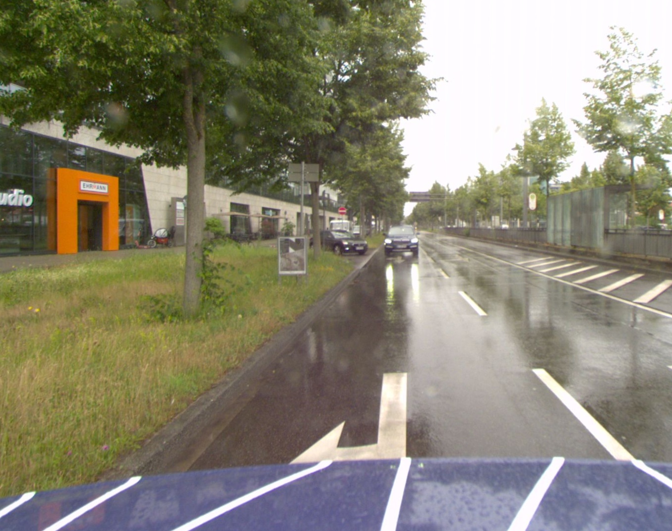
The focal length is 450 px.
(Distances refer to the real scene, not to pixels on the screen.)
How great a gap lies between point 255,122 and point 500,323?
19.0 ft

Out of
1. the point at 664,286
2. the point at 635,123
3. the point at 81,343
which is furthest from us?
the point at 635,123

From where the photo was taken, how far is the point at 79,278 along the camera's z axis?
461 inches

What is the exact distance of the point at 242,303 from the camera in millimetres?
7483

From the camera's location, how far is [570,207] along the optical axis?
19904 millimetres

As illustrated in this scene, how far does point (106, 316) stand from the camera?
7.58 m

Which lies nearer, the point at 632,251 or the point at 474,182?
the point at 632,251

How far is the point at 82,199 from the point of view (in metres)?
24.2

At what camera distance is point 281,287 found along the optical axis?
11762 mm

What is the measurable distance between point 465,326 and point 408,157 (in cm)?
2959

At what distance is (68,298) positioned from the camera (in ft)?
30.5

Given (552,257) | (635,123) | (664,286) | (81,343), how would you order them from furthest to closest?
(552,257)
(635,123)
(664,286)
(81,343)

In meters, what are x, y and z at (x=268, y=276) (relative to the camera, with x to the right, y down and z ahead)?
(-1.70, 0.27, 12.68)

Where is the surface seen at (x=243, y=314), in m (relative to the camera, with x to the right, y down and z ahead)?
(-1.46, 0.80, 8.05)

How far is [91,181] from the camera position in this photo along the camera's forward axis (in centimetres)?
2470

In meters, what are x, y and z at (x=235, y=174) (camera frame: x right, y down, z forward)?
(-3.59, -3.47, 17.61)

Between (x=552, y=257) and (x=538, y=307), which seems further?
(x=552, y=257)

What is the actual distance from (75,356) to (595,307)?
27.4ft

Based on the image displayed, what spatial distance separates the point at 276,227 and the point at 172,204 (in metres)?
27.3

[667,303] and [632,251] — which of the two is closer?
[667,303]

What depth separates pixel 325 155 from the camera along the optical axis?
15940 millimetres

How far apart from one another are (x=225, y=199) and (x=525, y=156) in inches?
1090

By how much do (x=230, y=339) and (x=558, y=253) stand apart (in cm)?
1938
